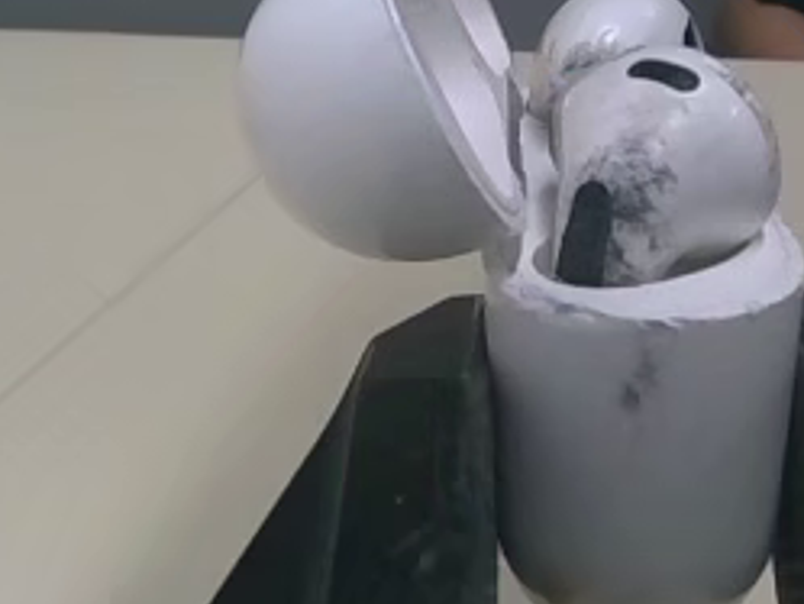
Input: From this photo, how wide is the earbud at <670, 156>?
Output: ~1.4 centimetres
